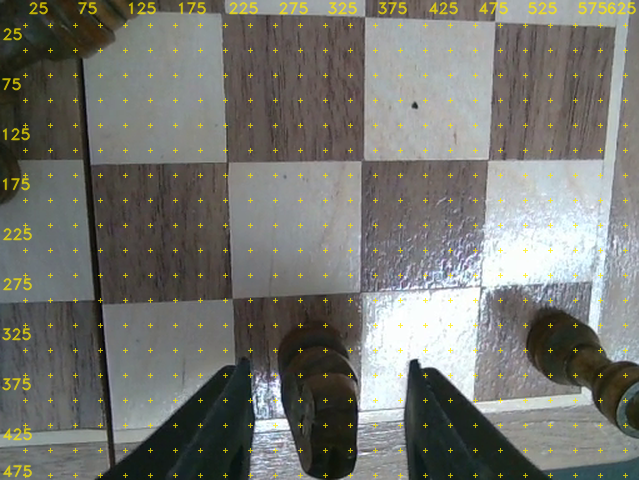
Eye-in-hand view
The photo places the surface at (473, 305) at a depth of five inches.
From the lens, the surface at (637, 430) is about four inches away.
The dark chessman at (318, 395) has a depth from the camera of four inches.
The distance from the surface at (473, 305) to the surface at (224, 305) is two inches.
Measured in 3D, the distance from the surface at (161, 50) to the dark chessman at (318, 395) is three inches.
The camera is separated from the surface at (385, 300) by five inches.
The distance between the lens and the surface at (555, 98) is four inches.
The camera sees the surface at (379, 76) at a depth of four inches.
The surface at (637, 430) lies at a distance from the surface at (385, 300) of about two inches.
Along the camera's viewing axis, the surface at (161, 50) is four inches out.
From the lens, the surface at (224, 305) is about four inches away.
